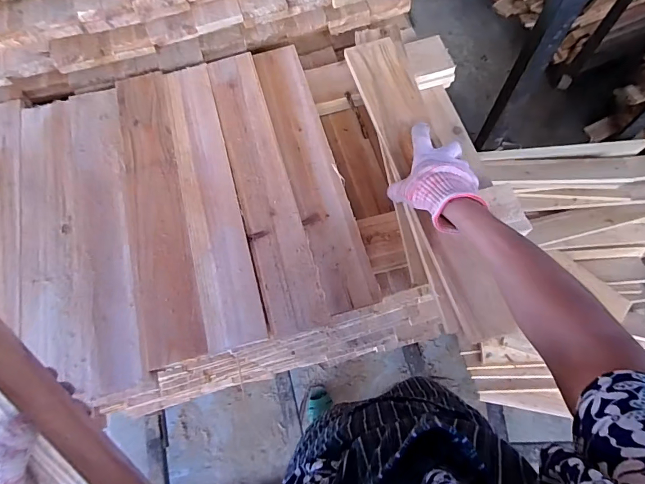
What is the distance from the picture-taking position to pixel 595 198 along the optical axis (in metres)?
1.080

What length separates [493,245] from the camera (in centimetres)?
41.5

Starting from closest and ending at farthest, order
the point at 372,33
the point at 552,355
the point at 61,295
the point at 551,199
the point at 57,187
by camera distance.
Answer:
the point at 552,355 < the point at 61,295 < the point at 57,187 < the point at 372,33 < the point at 551,199

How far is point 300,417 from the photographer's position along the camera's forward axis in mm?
1297

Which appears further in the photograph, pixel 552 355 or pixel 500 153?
pixel 500 153

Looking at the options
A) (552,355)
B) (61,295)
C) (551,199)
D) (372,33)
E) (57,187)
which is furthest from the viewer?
(551,199)

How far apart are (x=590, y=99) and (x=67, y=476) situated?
2.014m

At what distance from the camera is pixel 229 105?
636 millimetres

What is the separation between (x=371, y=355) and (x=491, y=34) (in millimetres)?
1722

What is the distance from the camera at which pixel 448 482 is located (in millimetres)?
276

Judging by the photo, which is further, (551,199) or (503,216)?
(551,199)

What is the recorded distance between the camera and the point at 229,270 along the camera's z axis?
0.541 metres

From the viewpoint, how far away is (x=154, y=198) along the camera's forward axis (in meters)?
0.583

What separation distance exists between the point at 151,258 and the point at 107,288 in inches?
2.82

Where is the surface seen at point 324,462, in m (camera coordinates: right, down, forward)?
(0.002, 0.225, 0.388)

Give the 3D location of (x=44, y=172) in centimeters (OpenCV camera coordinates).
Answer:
(-43.8, -10.9, 60.0)

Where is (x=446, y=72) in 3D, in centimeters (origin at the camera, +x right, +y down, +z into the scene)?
(21.8, -29.8, 66.9)

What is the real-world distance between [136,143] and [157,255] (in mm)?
204

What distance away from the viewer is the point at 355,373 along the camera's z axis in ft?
4.347

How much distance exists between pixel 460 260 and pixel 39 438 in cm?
47.9

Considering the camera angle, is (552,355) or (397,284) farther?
(397,284)

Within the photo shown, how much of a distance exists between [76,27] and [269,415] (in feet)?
3.903

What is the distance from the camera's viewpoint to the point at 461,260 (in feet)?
1.653
